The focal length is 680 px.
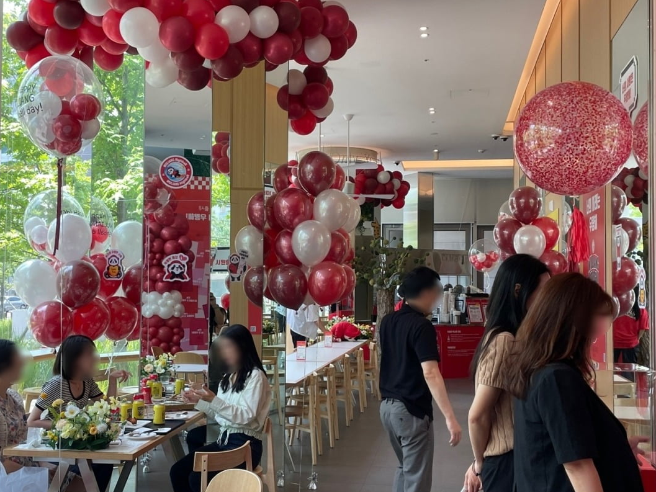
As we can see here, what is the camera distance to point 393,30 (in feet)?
24.1

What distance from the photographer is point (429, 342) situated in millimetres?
3755

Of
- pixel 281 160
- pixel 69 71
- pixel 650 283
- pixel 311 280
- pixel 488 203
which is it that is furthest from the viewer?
pixel 488 203

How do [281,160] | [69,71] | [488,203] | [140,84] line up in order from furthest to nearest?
[488,203], [281,160], [140,84], [69,71]

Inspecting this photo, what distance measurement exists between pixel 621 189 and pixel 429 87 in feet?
19.2

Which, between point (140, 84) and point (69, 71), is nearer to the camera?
point (69, 71)

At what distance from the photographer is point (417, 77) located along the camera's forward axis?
9053 millimetres

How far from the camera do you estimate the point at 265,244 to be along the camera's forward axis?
5.08 m

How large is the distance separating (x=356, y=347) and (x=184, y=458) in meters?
4.92

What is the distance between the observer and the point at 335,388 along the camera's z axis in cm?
767

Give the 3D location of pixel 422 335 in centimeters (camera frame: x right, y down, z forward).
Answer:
(52, 50, 377)

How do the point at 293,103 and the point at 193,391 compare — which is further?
the point at 293,103

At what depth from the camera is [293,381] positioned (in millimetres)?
5927

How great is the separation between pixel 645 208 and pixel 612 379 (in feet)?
3.41

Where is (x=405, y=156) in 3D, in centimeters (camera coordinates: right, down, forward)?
(175, -201, 1532)

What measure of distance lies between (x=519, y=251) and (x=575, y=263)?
120 cm

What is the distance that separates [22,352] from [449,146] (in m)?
11.4

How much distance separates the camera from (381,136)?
1306 centimetres

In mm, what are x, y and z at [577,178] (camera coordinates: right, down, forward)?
(1207, -324, 3286)

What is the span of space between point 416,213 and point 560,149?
13751 millimetres

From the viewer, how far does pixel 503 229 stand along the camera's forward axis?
6.46 metres

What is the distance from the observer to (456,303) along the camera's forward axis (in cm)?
1269

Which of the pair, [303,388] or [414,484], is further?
[303,388]
